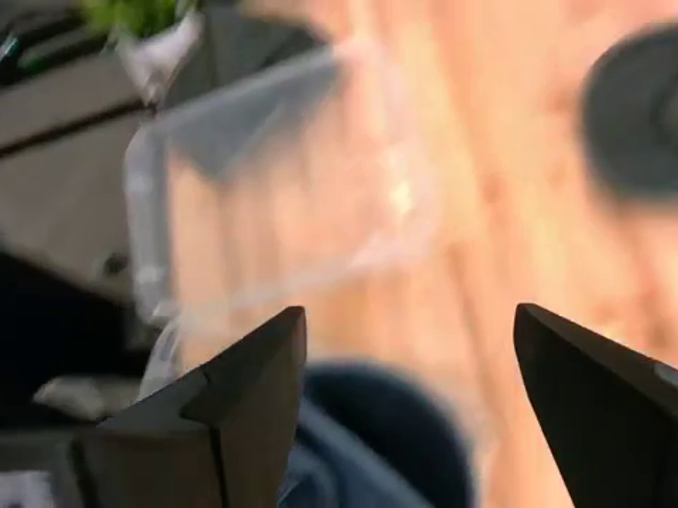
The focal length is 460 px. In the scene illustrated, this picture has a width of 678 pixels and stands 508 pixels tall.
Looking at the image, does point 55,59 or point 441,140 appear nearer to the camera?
point 441,140

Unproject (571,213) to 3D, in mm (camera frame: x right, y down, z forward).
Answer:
(231, -40, 437)

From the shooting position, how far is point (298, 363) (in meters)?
0.097

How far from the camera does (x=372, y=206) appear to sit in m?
0.508

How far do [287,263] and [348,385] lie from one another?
19.0 centimetres

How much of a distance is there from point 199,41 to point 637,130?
19.66 inches

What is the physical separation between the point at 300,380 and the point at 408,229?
40.3 centimetres

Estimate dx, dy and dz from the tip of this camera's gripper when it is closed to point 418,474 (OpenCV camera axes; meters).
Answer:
(0.047, 0.164, 0.264)

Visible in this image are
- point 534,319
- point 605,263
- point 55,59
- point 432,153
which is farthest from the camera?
point 55,59

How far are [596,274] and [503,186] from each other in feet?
0.413

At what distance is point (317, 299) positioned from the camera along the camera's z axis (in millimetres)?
503

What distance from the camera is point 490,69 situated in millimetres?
500

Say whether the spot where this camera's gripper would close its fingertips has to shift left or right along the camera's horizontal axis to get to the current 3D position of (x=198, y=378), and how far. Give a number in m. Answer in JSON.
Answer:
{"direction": "left", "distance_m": 0.041}

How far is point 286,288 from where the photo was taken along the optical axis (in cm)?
51.7

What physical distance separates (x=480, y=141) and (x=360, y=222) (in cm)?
15.7

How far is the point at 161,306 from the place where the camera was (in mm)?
393

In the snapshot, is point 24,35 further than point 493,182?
Yes

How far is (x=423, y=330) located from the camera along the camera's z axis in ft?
1.506

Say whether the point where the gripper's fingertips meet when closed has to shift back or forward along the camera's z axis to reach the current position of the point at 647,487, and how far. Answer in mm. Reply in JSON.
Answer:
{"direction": "back", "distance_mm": 48}

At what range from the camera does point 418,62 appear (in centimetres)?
53.2

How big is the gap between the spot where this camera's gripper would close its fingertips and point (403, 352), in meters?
0.365

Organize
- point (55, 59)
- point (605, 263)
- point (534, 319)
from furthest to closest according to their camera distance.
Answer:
1. point (55, 59)
2. point (605, 263)
3. point (534, 319)

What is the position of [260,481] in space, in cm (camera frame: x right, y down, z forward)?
(-1.3, 3.7, 7.6)

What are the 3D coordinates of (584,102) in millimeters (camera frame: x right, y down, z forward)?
(243, -151, 433)

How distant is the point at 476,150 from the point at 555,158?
0.081 metres

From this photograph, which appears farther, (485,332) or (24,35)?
(24,35)

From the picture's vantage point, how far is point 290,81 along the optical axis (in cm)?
41.7
